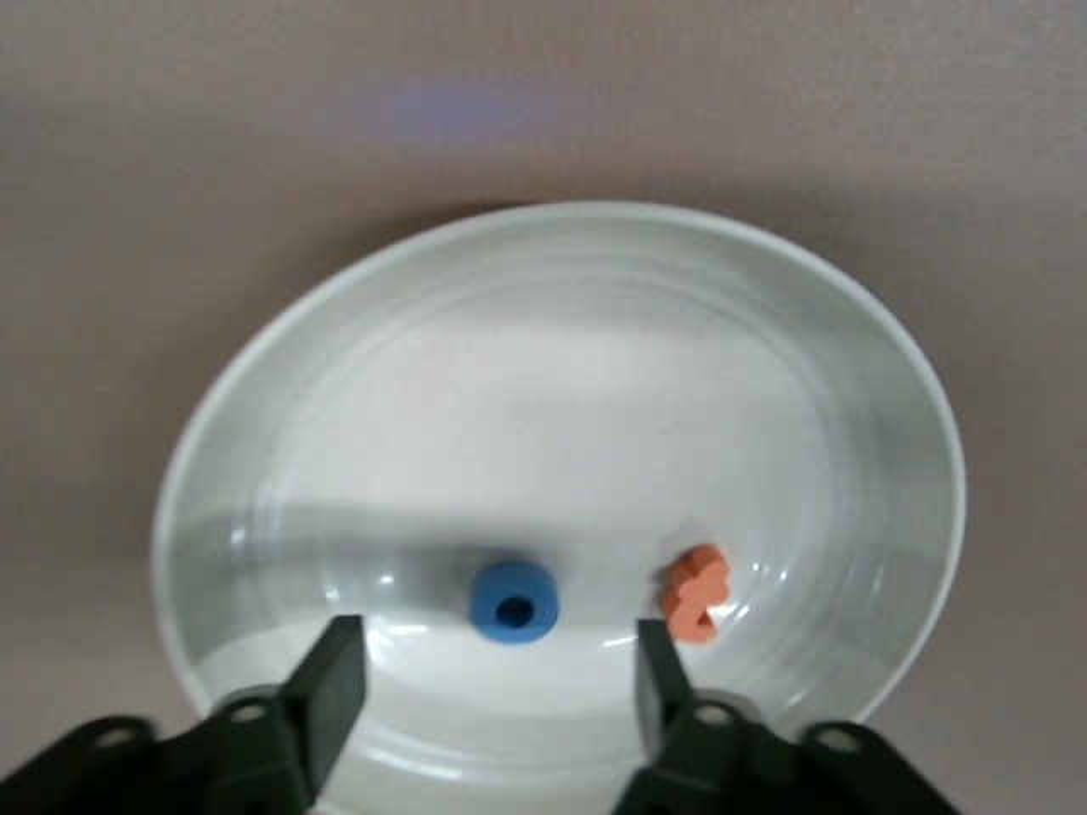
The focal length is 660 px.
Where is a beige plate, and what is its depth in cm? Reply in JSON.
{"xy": [340, 391], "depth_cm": 15.4}
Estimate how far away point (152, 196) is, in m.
0.138
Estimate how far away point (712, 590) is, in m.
0.185
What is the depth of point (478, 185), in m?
0.143
